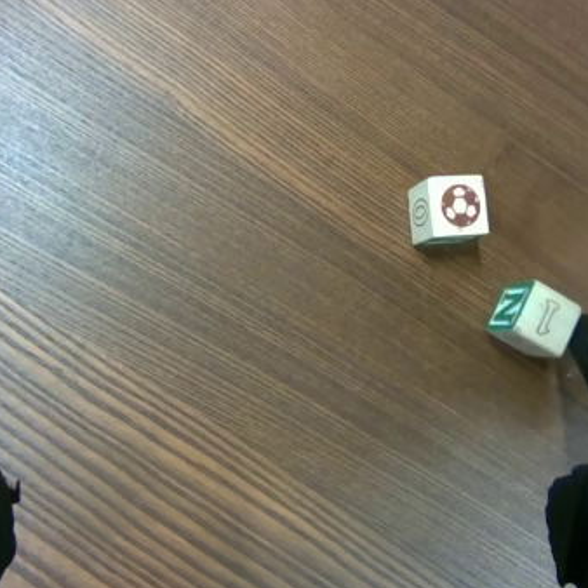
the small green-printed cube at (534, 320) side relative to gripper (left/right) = right
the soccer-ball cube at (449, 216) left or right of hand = right
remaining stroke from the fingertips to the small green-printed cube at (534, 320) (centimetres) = 17.6
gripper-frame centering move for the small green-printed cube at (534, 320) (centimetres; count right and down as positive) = 12.2, 6.1
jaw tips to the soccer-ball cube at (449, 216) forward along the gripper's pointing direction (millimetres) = 196
